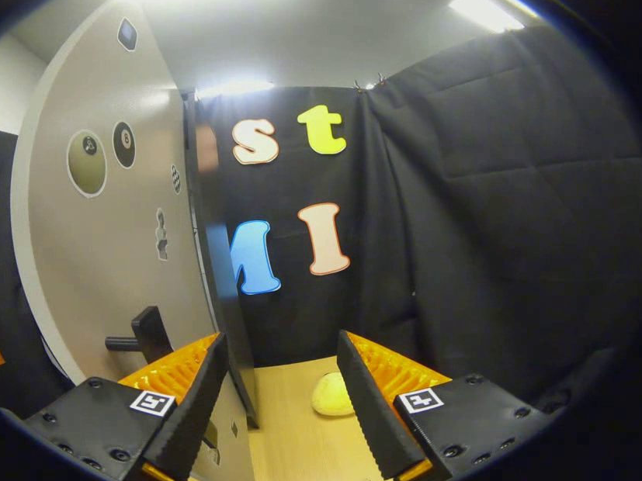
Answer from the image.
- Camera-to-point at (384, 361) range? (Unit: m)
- 0.105 m
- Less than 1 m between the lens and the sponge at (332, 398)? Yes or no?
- yes
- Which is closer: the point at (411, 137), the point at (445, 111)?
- the point at (445, 111)
